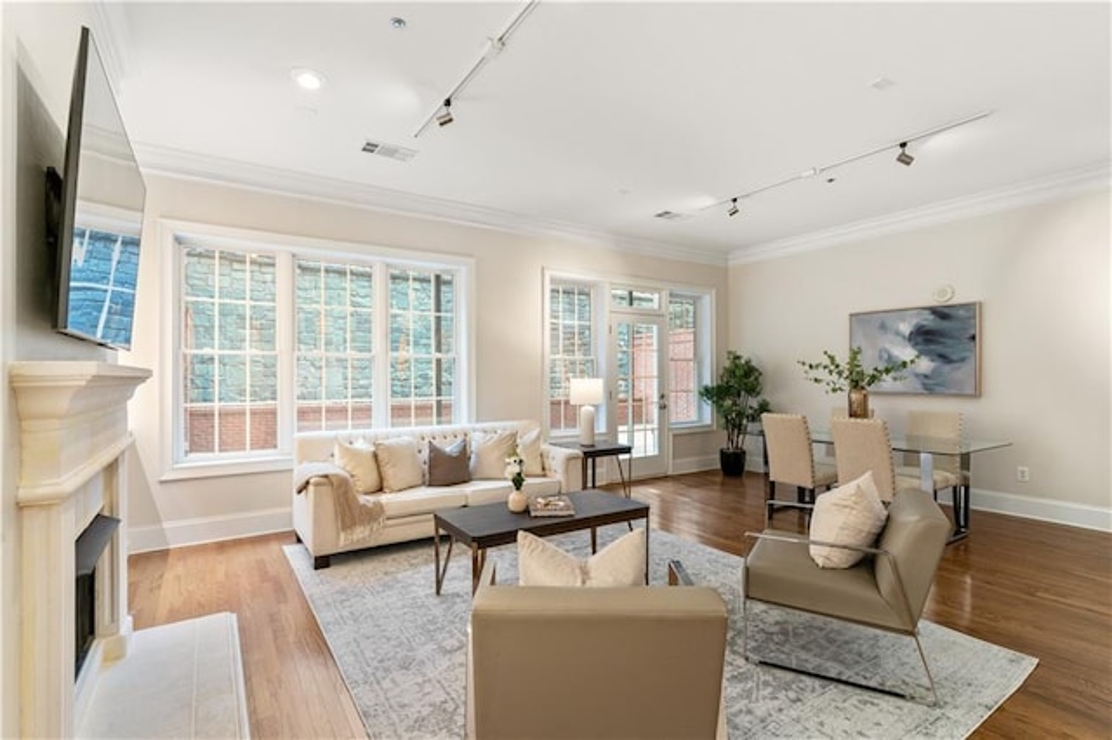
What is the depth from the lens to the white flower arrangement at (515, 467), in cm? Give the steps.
Edges: (514, 448), (517, 491)
True span across the view ≈ 25.4 cm
Apparent span = sqrt((517 - 514)^2 + (491 - 448)^2) = 43 px
Focal length ≈ 560 px
Depth = focal length * true span / apparent span = 560 * 25.4 / 43 = 330.8 cm
